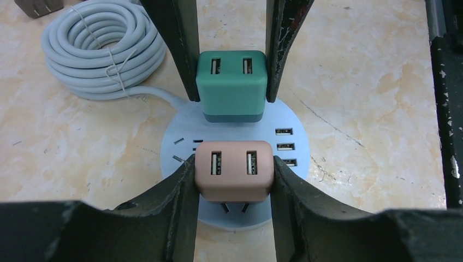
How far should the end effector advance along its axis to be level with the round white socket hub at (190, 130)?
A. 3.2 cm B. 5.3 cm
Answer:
A.
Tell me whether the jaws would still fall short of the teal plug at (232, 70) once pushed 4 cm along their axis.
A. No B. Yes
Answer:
A.
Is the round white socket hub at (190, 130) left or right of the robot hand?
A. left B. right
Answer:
A.
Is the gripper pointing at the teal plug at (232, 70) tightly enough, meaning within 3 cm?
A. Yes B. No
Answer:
B.
